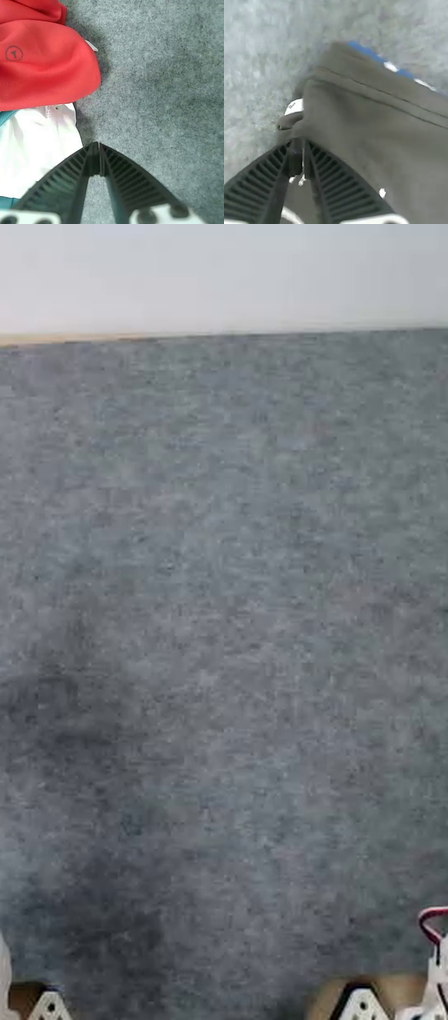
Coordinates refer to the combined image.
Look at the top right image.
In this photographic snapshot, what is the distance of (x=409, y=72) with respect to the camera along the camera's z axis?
183 millimetres

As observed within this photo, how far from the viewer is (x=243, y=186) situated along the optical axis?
0.092m

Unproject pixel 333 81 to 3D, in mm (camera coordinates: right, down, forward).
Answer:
(-2, -18, 144)

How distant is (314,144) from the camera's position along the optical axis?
126 mm

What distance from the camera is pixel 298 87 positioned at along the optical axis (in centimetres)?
16.4

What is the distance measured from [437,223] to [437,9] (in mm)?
144

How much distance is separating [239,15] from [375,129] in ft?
0.366

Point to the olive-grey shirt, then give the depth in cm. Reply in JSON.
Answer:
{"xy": [401, 154], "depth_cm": 15.4}

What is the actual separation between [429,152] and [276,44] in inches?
4.66

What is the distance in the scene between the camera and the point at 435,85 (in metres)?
0.189

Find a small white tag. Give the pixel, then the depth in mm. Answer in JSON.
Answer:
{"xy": [294, 106], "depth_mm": 143}

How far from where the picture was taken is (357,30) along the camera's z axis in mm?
171

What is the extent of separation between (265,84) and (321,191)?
9.4 centimetres

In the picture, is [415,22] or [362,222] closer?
[362,222]

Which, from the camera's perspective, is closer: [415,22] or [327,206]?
[327,206]

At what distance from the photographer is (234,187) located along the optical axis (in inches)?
3.55

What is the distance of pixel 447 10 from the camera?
182 millimetres

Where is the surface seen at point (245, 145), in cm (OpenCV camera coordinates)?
(-6.2, 2.3, 16.7)
